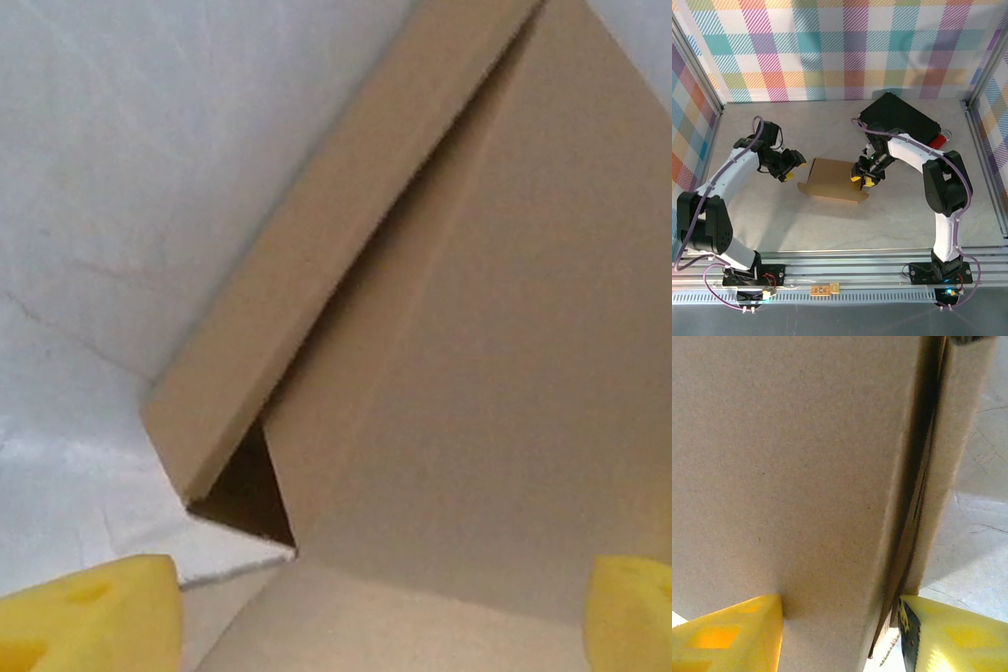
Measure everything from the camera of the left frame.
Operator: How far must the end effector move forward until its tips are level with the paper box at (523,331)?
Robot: I'd say 9.2 cm.
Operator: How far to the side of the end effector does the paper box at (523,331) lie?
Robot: 3.4 cm to the right.
